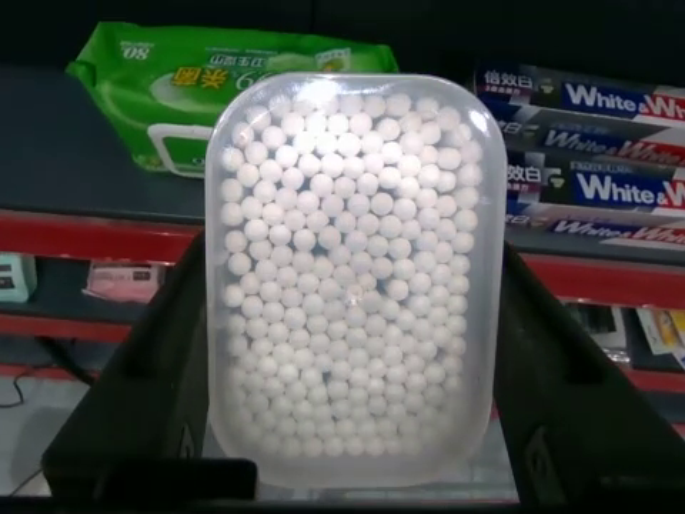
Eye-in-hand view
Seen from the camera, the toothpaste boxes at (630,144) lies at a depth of 41 centimeters.
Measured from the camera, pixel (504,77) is 39 centimeters away.
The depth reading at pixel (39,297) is 72 centimeters.
